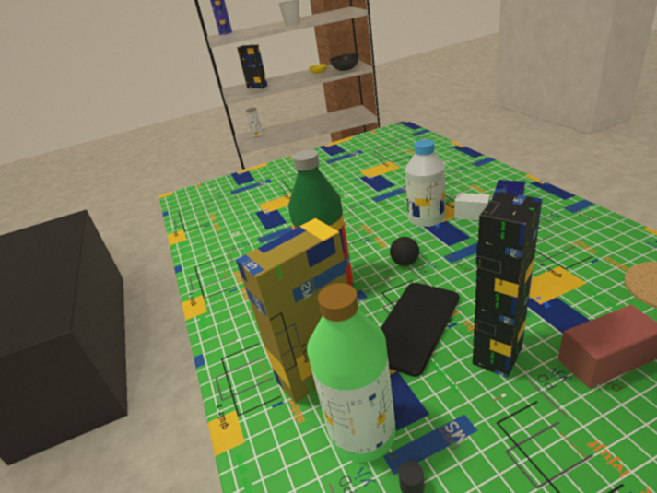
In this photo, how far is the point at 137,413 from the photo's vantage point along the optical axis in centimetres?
146.2

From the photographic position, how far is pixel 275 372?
1.574 ft

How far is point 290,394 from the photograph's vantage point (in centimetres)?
47.0

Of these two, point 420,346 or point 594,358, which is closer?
point 594,358

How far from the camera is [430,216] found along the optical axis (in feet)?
2.319

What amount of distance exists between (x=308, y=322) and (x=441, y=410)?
0.161 m

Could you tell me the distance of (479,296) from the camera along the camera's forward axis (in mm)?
421

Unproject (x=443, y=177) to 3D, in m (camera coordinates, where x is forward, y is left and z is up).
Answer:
(0.684, -0.180, 0.108)

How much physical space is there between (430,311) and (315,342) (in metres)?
0.236

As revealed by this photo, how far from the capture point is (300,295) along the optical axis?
415 mm

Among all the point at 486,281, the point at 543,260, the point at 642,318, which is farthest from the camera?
the point at 543,260

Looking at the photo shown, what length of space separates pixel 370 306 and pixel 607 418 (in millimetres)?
279

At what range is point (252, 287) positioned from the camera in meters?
0.399

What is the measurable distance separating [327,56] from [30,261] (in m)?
1.750

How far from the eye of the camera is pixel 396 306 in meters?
0.561

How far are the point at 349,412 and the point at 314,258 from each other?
0.452 ft

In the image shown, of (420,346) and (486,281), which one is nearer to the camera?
(486,281)

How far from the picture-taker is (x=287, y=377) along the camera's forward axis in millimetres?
448

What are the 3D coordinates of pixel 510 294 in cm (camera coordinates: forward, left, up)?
(39.8, -16.6, -4.4)

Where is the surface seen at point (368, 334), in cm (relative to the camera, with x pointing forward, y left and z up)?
(34.6, -3.1, -6.9)

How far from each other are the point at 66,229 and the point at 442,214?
5.399 feet

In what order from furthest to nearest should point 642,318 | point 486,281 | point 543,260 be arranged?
1. point 543,260
2. point 642,318
3. point 486,281
